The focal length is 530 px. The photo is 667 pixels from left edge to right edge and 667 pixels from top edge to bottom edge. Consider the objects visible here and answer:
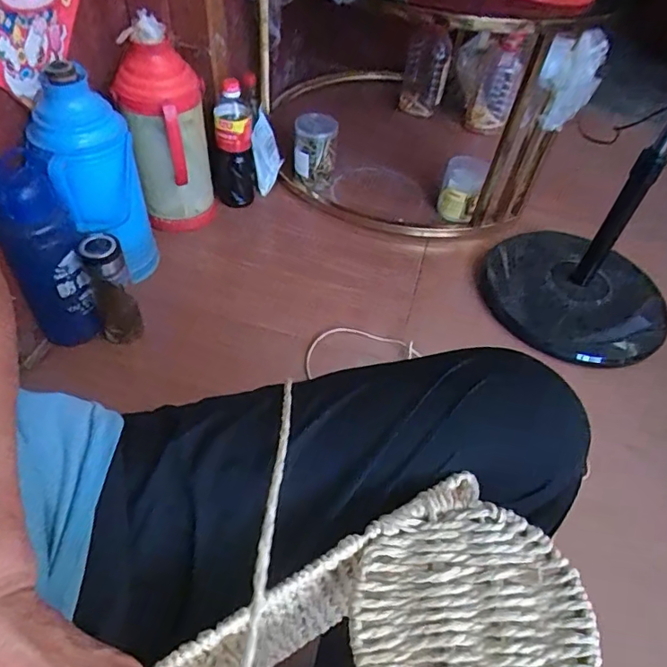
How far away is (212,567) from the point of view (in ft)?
0.97

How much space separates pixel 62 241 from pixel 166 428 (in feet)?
1.79

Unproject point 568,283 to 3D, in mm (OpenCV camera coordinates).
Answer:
(479, -101, 1073)

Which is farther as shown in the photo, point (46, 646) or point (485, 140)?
point (485, 140)

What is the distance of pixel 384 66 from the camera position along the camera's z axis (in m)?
1.69

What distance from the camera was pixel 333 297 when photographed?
41.45 inches

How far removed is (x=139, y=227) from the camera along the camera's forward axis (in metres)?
0.92

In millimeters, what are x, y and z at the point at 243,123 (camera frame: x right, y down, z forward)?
(-176, -410, 1026)

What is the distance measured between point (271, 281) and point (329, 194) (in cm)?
31.7

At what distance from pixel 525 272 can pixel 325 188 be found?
0.49m

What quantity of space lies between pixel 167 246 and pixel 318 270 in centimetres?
32.5

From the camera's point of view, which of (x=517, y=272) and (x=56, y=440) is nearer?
(x=56, y=440)

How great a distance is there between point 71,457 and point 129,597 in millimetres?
87

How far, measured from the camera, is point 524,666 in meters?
0.24

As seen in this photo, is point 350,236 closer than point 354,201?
Yes

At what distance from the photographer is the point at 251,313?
3.311 ft

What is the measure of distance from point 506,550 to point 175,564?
0.594 ft

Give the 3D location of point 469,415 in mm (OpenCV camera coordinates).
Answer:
(81, 49, 313)

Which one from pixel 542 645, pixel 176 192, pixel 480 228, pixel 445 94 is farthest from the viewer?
pixel 445 94

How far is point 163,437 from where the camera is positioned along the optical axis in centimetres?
34.0

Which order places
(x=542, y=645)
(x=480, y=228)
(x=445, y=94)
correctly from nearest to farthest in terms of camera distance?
(x=542, y=645)
(x=480, y=228)
(x=445, y=94)

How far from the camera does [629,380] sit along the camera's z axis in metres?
1.48

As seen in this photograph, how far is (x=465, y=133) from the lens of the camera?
1.56 meters
